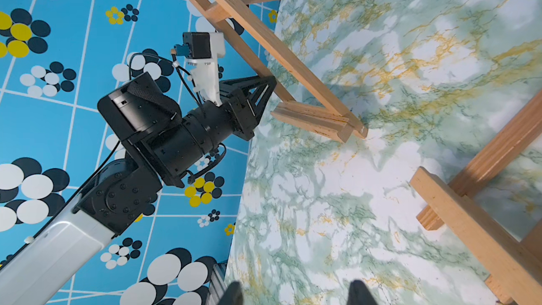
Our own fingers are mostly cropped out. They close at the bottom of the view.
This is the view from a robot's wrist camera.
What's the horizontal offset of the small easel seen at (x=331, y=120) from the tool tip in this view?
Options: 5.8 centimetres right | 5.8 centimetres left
5.8 centimetres right

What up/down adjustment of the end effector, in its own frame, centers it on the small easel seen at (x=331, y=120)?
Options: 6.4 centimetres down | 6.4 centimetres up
6.4 centimetres down

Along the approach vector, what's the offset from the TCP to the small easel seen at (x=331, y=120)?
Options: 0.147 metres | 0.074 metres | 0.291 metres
0.291 metres

